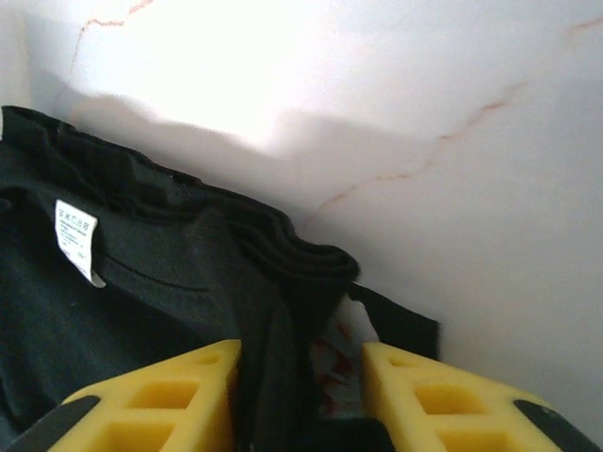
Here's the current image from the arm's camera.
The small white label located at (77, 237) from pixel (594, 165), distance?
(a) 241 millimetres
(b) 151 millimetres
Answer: b
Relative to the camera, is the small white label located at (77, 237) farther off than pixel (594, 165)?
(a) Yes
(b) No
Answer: a
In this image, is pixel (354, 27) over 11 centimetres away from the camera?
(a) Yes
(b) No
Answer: b
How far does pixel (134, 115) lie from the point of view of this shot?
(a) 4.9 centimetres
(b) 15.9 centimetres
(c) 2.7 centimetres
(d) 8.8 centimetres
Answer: b
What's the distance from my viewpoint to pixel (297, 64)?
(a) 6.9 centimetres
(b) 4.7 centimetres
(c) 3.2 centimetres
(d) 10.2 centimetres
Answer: d
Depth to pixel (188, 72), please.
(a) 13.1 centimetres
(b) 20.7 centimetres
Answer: a
